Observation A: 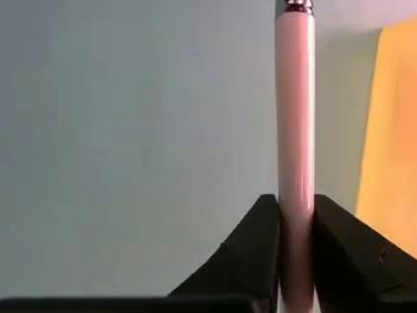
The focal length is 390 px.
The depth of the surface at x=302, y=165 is 9 cm.
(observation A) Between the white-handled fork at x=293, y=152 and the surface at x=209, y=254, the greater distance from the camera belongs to the surface at x=209, y=254.
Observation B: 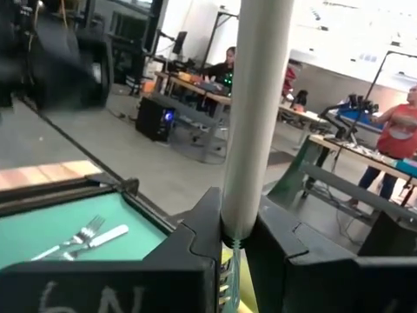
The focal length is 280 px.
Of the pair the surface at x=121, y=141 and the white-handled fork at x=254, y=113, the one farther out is the surface at x=121, y=141.
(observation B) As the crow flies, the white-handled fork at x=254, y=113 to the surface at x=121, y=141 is 342 cm.
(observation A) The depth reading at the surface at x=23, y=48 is 18 cm.
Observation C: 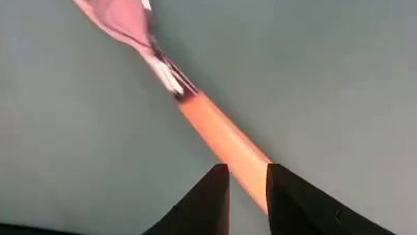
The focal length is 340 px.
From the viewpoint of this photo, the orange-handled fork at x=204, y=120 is 14 cm away.
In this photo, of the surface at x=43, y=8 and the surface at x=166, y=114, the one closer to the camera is the surface at x=43, y=8.
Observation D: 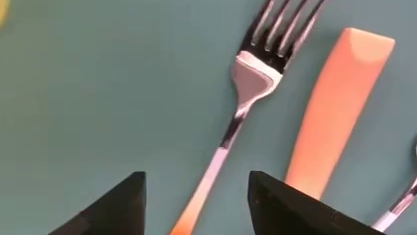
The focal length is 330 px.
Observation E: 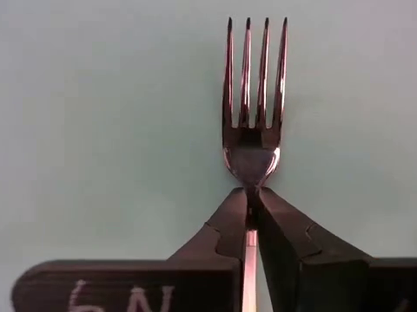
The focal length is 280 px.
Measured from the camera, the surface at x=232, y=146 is 11 cm away.
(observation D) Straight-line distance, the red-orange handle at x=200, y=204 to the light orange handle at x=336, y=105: 7 cm.
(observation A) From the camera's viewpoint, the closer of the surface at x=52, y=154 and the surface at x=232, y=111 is the surface at x=52, y=154.
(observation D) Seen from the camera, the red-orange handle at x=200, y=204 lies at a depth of 15 cm.
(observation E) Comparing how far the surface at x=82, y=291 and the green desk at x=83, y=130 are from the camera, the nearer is the surface at x=82, y=291.
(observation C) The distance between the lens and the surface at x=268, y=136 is 15 cm.
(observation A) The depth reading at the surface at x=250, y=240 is 8 cm.
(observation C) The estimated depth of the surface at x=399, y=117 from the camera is 14 cm.
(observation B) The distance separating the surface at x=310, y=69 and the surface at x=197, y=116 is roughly 269 cm.
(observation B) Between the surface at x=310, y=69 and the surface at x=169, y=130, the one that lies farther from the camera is the surface at x=310, y=69.
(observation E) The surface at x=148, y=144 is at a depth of 11 cm.
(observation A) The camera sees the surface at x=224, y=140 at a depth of 25 cm.
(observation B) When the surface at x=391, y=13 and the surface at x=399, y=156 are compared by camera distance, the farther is the surface at x=391, y=13.
